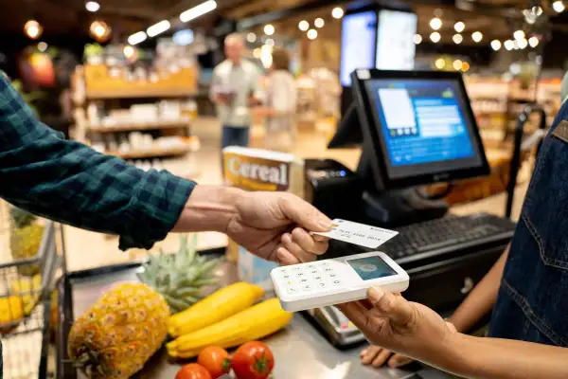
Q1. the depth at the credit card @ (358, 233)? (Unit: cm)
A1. 70.1 centimetres.

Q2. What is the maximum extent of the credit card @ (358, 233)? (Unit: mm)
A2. 88 millimetres.

